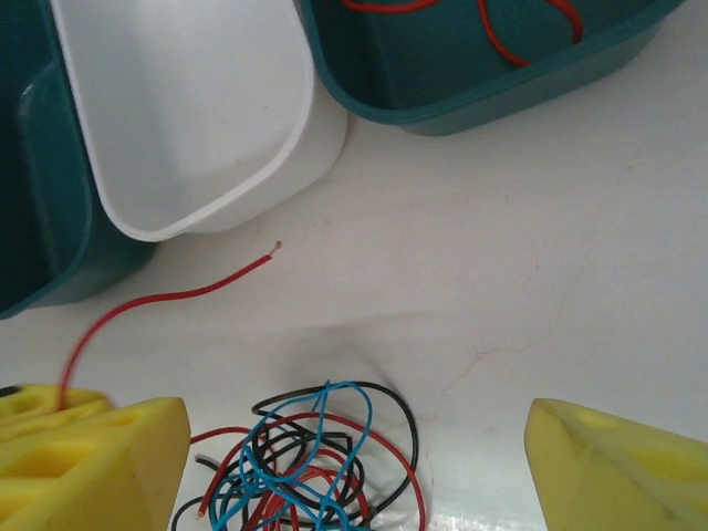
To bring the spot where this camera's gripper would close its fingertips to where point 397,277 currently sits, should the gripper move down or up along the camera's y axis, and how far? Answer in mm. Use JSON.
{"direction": "up", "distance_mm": 27}

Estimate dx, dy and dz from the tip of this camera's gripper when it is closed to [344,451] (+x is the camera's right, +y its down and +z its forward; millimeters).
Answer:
(-6, 77, 163)

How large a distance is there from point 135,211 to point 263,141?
9.5 cm

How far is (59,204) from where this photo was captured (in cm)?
38.8

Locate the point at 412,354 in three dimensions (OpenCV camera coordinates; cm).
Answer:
(3.4, 5.1, 24.7)

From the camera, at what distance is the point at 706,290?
0.622ft

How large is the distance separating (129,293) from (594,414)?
34.9cm

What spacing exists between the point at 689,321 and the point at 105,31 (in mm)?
407

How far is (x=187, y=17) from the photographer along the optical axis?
32.6 cm

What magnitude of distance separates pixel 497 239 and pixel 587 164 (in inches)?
2.19

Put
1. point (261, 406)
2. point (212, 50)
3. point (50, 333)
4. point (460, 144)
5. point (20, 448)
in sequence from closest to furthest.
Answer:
point (20, 448), point (460, 144), point (261, 406), point (212, 50), point (50, 333)

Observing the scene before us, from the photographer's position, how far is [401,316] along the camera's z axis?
25.0 cm

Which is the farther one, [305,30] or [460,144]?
[460,144]

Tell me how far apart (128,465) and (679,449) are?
3.58 inches

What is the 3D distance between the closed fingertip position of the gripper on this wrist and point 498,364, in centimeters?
15.4

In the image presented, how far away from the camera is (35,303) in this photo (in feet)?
1.002

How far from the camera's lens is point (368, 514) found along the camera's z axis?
24.7 cm

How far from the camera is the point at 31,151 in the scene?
1.329 feet

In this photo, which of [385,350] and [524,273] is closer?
[524,273]

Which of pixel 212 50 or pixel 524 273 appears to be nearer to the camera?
pixel 524 273

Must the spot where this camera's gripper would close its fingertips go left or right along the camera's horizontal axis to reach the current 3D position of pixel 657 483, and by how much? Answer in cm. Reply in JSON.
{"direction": "right", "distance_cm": 4.2}

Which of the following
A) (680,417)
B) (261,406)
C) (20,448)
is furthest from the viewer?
(261,406)

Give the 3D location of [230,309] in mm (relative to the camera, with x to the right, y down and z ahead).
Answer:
(-85, 31, 304)

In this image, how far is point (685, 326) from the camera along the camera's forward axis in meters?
0.193

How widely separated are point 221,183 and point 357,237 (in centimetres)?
11.4

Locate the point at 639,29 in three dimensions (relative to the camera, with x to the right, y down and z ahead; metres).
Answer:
(0.102, -0.083, 0.152)

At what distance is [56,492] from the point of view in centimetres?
5.9
